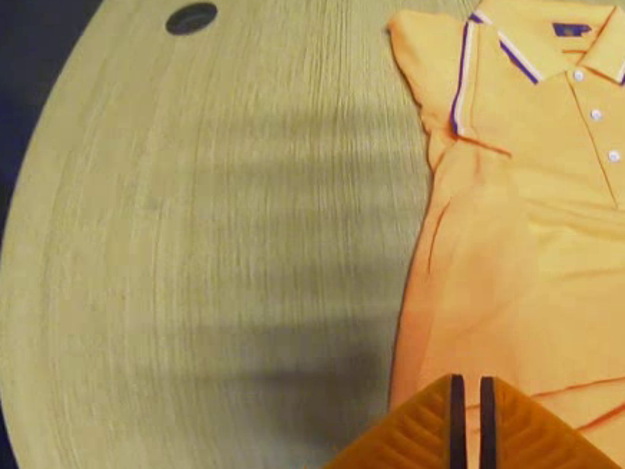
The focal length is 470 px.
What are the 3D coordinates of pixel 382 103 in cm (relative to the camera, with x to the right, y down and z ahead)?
(5.2, -11.9, 35.3)

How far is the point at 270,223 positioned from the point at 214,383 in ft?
0.425

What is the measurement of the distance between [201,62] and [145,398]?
32.9cm

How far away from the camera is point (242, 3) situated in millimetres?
444

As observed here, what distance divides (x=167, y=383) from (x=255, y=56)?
1.046ft

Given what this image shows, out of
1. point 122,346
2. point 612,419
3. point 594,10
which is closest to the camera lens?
point 612,419

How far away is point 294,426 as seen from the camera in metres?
0.263

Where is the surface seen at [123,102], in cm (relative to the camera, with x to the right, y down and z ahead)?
(-19.3, -13.3, 40.5)

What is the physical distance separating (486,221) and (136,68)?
38.0 cm

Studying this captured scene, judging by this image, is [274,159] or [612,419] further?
[274,159]

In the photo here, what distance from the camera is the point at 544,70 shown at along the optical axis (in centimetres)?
34.0

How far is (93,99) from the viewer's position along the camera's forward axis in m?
0.417

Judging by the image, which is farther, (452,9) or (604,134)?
(452,9)

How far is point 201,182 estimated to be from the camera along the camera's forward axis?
1.140 ft

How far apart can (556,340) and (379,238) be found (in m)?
0.139

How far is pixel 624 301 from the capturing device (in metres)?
0.248

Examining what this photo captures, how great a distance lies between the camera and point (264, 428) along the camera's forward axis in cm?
26.5

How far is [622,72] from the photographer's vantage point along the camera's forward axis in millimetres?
322

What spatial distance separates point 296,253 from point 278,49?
22.7 cm

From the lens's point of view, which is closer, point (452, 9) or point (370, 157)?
point (370, 157)

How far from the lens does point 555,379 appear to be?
0.241 meters

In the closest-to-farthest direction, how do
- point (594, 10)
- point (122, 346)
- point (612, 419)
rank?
point (612, 419)
point (122, 346)
point (594, 10)

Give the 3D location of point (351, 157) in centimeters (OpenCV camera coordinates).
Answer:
(2.8, -6.5, 33.5)
